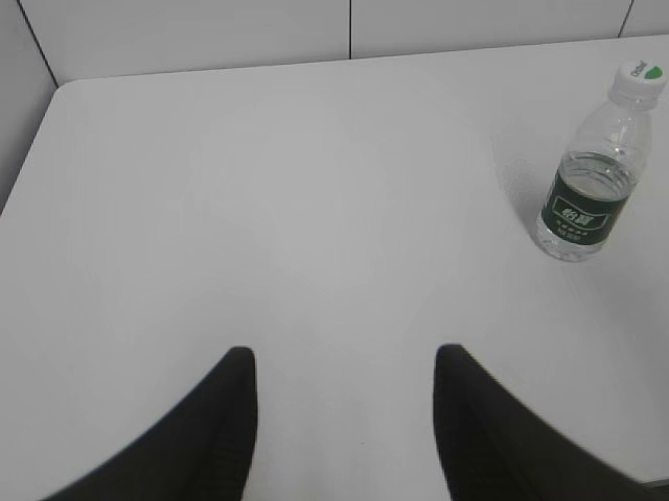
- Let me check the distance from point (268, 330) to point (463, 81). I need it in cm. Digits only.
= 42.5
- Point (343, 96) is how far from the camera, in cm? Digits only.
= 65.1
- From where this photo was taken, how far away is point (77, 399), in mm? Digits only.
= 388
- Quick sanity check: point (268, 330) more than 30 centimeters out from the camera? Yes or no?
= yes
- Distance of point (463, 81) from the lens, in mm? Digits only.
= 661
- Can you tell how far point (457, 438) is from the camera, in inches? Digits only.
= 3.9
